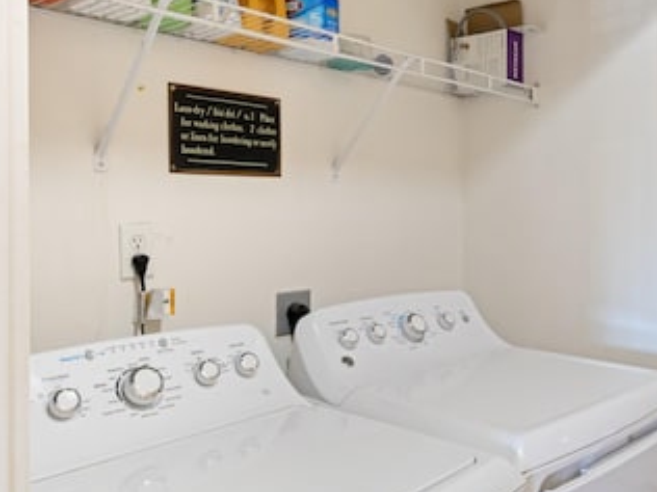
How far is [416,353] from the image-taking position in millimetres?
1738

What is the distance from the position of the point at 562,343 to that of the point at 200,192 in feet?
4.04

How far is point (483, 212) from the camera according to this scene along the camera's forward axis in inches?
89.8

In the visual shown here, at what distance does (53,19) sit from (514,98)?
1332 mm

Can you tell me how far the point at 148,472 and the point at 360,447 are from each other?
1.13ft

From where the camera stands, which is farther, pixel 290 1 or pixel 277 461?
pixel 290 1

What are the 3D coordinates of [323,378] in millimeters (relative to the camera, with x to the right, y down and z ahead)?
(-6, 308, 1562)

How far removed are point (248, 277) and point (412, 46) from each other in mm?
956

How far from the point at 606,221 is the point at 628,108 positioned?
0.34 meters

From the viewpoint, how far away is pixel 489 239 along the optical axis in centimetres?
226

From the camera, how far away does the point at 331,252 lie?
1.88 m

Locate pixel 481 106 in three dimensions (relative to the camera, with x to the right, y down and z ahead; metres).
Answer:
(0.53, -0.48, 2.25)

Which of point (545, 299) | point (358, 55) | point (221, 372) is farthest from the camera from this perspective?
point (545, 299)

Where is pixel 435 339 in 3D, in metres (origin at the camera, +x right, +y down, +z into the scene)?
(0.30, 0.26, 1.81)

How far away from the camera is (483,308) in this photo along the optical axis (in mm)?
2285

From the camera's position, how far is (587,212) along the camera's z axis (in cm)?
201

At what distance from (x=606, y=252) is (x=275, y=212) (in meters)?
1.01

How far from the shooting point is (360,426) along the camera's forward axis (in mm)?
1278

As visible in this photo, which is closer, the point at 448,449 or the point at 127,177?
the point at 448,449

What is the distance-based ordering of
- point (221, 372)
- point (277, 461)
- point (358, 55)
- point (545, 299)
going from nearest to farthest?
point (277, 461), point (221, 372), point (358, 55), point (545, 299)

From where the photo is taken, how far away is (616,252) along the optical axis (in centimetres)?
193

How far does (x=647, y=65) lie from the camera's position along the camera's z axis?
6.05 ft

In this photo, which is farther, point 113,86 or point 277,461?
point 113,86
